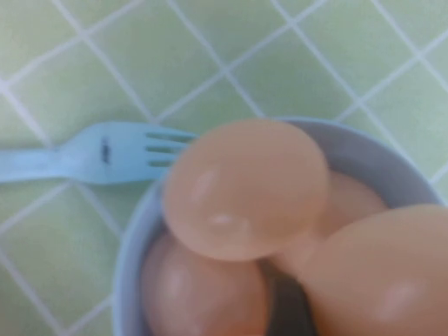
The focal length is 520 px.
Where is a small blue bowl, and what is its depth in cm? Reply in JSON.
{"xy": [354, 154], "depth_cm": 19.6}
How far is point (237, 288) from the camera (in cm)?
16.8
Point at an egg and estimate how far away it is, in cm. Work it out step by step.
Position in the image: (245, 189)
Edge pixels: (178, 238), (312, 140)
Apparent span = √((312 − 178)² + (238 − 140)²) = 166 px
Physical span ≈ 5.3 cm
Distance from the camera = focal length × physical span / apparent span = 520 × 5.3 / 166 = 16.6 cm
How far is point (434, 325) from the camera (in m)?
0.097
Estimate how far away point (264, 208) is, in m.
0.155
